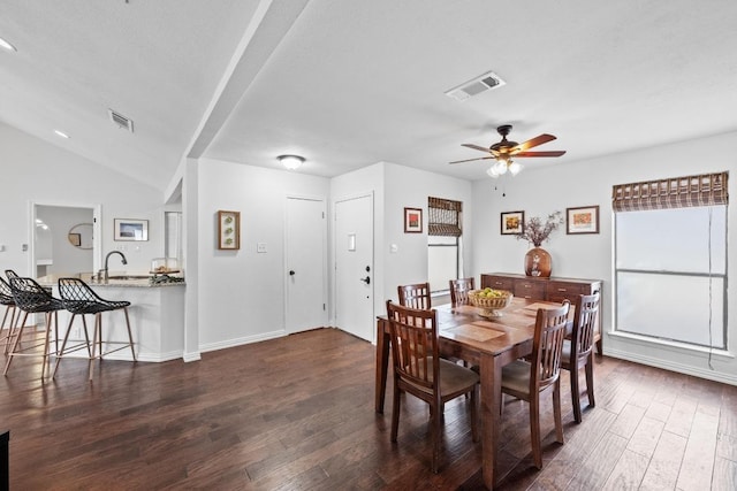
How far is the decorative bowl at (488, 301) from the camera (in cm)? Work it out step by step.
Opposite edges: (468, 294), (511, 301)
Actual span ~ 35.3 cm
Span in pixels = sqrt((511 - 468)**2 + (301 - 294)**2) = 44 px
Focal length ~ 310 px
Depth = focal length * actual span / span in pixels = 310 * 35.3 / 44 = 248.7 cm
